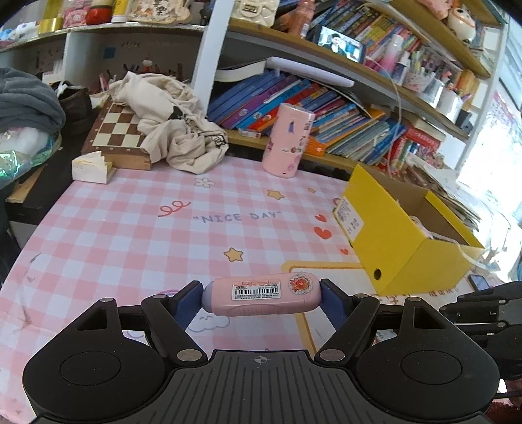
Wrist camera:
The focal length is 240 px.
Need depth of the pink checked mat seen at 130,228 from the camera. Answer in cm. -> Looks like 30.5 cm.
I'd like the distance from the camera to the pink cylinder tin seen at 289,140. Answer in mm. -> Its depth is about 513 mm.
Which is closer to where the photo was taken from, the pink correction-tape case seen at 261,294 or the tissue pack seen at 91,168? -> The pink correction-tape case is nearer.
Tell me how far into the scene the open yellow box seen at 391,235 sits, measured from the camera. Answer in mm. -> Roughly 325 mm from the viewpoint.
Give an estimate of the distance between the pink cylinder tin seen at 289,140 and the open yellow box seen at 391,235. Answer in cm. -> Close to 30.6 cm.
